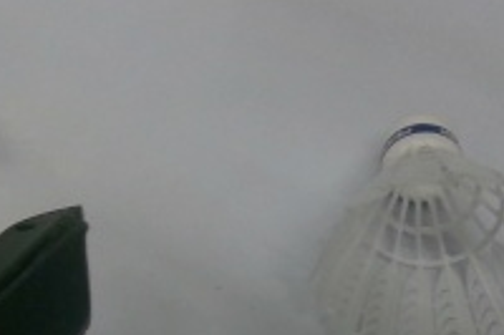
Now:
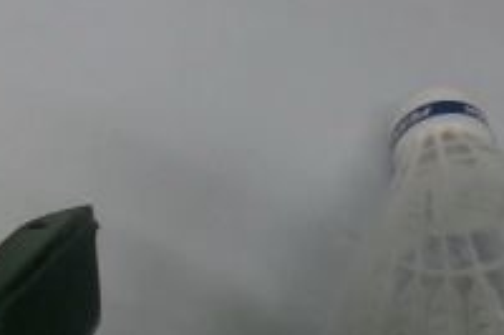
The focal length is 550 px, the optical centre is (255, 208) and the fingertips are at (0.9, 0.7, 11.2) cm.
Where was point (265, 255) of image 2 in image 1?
[268, 240]
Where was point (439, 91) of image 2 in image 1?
[420, 117]
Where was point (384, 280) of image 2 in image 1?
[365, 260]
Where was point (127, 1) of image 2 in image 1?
[169, 45]
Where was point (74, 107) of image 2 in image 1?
[119, 122]
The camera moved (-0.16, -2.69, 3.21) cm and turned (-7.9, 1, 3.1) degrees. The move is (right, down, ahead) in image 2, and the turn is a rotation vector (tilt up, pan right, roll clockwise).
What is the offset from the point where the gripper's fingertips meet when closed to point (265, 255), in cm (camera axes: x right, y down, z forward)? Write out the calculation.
In image 1: (268, 240)
Lens distortion: small
With the camera's turn undone = (268, 240) rotated by (7.9, -1, -3.1) degrees = (258, 164)
Disparity in y = 164 - 255 = -91 px
Pixels from centre = 164 - 208 = -44 px
Depth = (focal length * move down - pixels from centre * move ahead) / disparity = (550 * (-2.69) - (-44) * 3.21) / (-91) = (-1479.5 - (-141.24)) / (-91) = -1338.26 / (-91) = 14.7 cm
Right of the camera = (x - centre x) * depth / focal length = (265 - 255) * 14.7 / 550 = 0.3 cm
Down from the camera = (y - centre y) * depth / focal length = (255 - 208) * 14.7 / 550 = 1.3 cm
From the fingertips = (right, down, depth) - fingertips = (0.3, 1.3, 14.7) - (0.9, 0.7, 11.2) = (-0.6, 0.6, 3.5) cm
Is that point where the fingertips would close? no
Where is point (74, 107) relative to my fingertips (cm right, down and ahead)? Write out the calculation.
In image 1: (119, 122)
Lens distortion: small
With the camera's turn undone = (119, 122) rotated by (7.9, -1, -3.1) degrees = (98, 50)
Disparity in y = 50 - 107 = -57 px
Pixels from centre = 50 - 208 = -158 px
Depth = (focal length * move down - pixels from centre * move ahead) / disparity = (550 * (-2.69) - (-158) * 3.21) / (-57) = (-1479.5 - (-507.18)) / (-57) = -972.32 / (-57) = 17.1 cm
Right of the camera = (x - centre x) * depth / focal length = (74 - 255) * 17.1 / 550 = -5.6 cm
Down from the camera = (y - centre y) * depth / focal length = (107 - 208) * 17.1 / 550 = -3.1 cm
From the fingertips = (right, down, depth) - fingertips = (-5.6, -3.1, 17.1) - (0.9, 0.7, 11.2) = (-6.5, -3.8, 5.9) cm
Is that point where the fingertips would close? no
